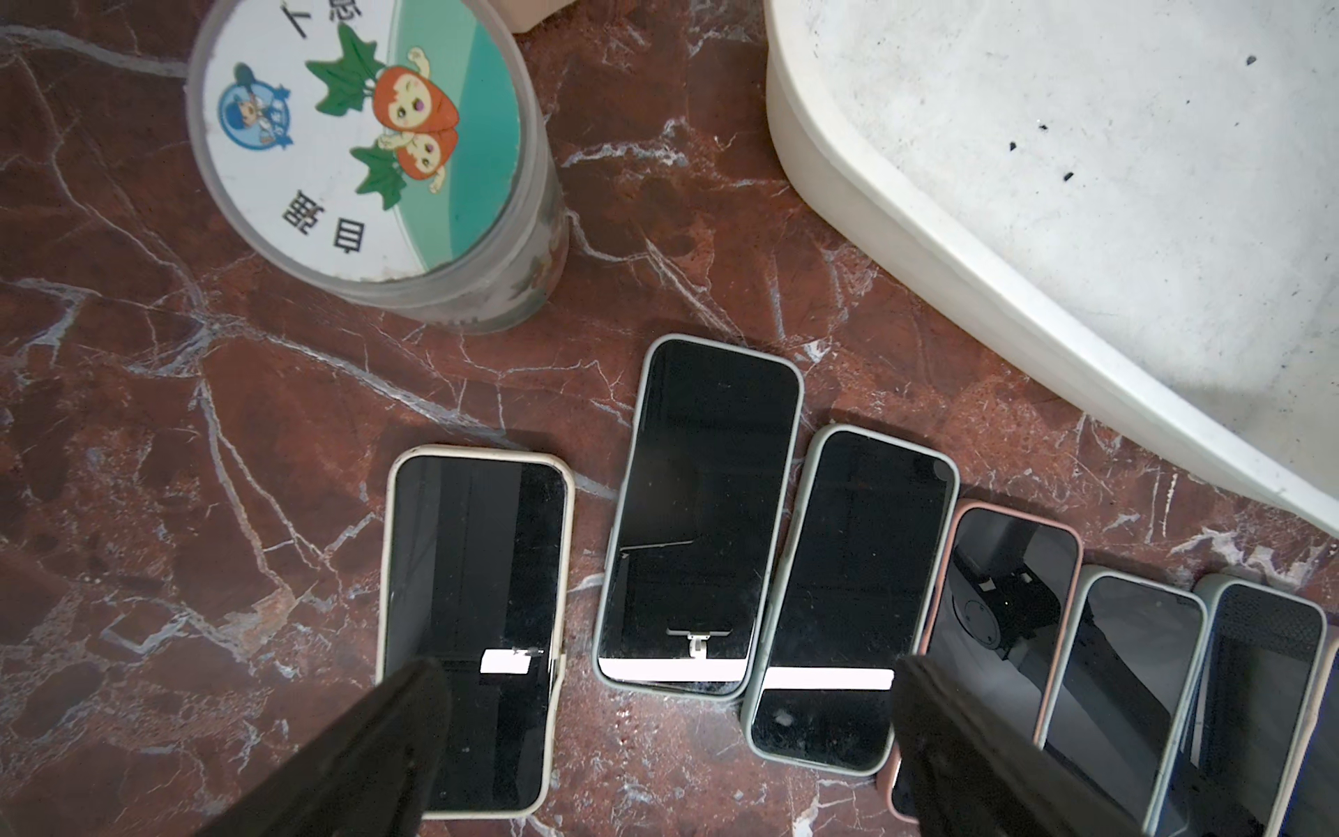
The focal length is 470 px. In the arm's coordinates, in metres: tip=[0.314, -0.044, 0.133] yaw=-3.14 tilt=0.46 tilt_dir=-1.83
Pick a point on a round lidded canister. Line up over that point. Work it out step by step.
Round lidded canister: at (362, 145)
Where the gripper would land: (634, 528)
Error right in the image: about -0.073 m
Error up in the image: about 0.114 m
Image right, in the arm's axes = (cos(yaw), sin(yaw)) = (cos(-3.14), sin(-3.14)) = (-1.000, -0.002)
Image up, in the arm's axes = (-sin(yaw), cos(yaw)) = (0.002, -1.000)
Move = error right * image right + error up * image up = -0.073 * (-1.000, -0.002) + 0.114 * (0.002, -1.000) = (0.073, -0.114) m
Goal = tip + move = (0.314, -0.044) + (0.073, -0.114) = (0.387, -0.158) m
Distance to move = sqrt(0.073^2 + (-0.114)^2) = 0.135 m
Lined up already (within 0.02 m)? 0.135 >= 0.02, so no
